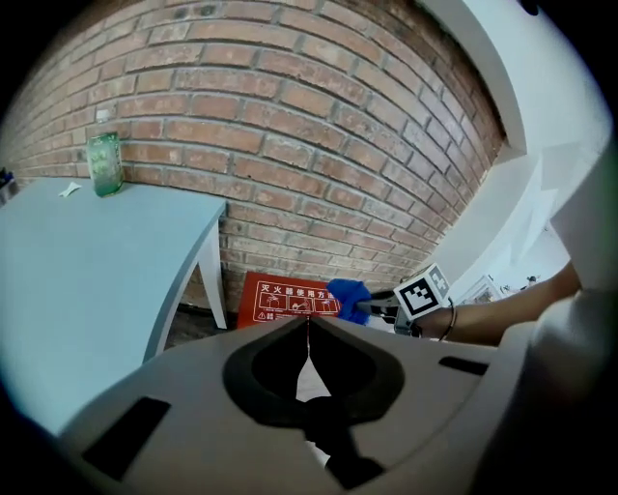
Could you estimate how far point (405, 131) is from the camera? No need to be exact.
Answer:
In this image, the depth of point (405, 131) is roughly 29 centimeters.
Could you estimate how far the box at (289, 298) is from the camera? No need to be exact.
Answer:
In this image, the depth of the box at (289, 298) is roughly 45 centimeters.
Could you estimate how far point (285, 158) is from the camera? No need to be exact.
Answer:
In this image, the depth of point (285, 158) is roughly 31 centimeters.
